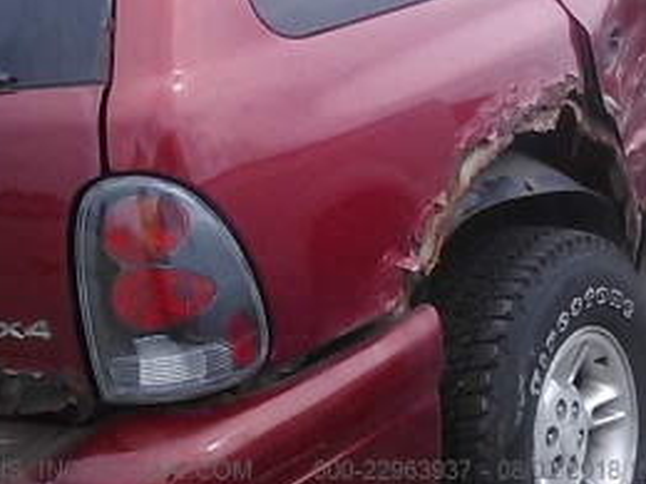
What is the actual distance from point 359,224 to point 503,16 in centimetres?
67

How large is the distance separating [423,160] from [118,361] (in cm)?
64

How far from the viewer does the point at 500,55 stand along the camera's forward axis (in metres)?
2.43

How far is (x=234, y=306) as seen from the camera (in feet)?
6.24

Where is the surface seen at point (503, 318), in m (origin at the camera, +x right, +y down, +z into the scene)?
(0.33, 0.14, 2.38)

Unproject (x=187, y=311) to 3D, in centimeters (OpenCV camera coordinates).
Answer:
(-20, 10, 188)

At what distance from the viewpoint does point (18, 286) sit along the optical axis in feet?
6.28

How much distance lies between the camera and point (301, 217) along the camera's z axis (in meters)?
1.97

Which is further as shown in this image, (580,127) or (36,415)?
(580,127)

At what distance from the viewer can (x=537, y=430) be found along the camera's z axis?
2.48 meters

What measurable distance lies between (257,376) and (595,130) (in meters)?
1.13

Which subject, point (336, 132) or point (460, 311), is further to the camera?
point (460, 311)

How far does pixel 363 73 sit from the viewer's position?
2117mm

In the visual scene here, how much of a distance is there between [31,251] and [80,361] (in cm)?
18

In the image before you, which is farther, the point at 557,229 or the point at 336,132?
the point at 557,229

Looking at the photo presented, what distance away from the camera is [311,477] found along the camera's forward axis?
1.99 meters

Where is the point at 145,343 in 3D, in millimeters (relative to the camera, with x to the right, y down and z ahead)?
(-263, 150, 1893)

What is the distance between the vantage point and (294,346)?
1976 mm

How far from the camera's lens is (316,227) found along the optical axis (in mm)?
1990

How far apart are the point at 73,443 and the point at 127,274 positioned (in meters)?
0.28

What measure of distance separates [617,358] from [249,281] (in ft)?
3.74
